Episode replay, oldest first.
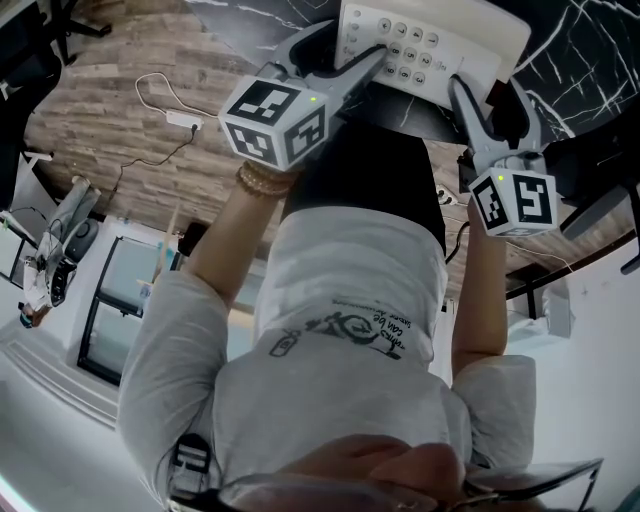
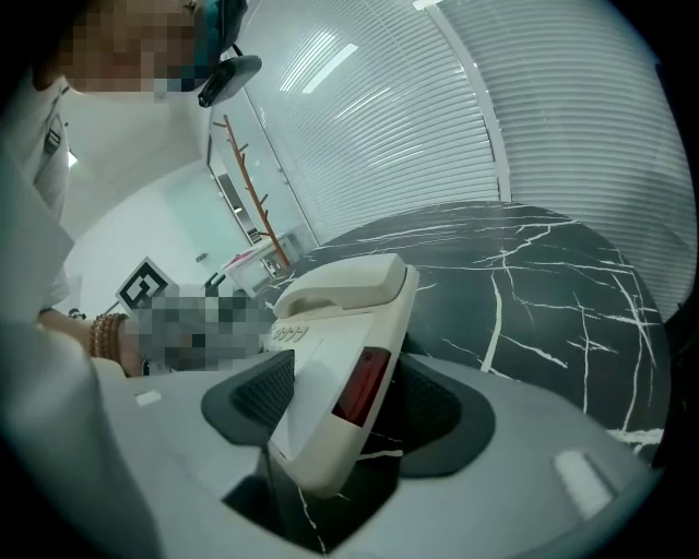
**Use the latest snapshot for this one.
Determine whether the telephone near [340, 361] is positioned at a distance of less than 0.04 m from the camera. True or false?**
false

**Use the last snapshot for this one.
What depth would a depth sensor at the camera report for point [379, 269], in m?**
roughly 0.105 m

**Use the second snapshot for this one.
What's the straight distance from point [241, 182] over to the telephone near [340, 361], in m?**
roughly 2.181 m

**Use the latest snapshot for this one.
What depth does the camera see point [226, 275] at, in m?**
roughly 1.136 m

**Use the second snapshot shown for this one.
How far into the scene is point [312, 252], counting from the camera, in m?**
roughly 0.615 m

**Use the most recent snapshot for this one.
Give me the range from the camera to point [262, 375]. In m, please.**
roughly 0.061 m

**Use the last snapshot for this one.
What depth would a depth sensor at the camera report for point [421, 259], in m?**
roughly 0.283 m

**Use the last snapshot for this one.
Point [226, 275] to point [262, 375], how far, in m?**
roughly 1.428 m

